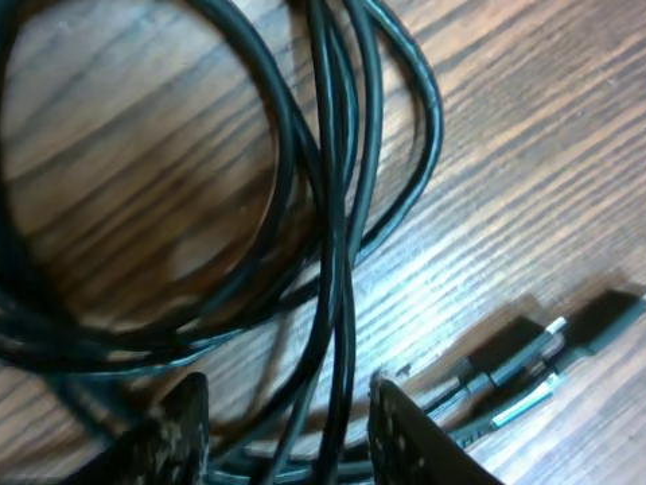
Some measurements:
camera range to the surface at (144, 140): 4.0 inches.
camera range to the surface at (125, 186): 4.1 inches.
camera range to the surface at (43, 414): 4.5 inches.
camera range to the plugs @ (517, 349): 5.6 inches.
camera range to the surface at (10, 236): 3.9 inches.
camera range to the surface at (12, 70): 3.6 inches.
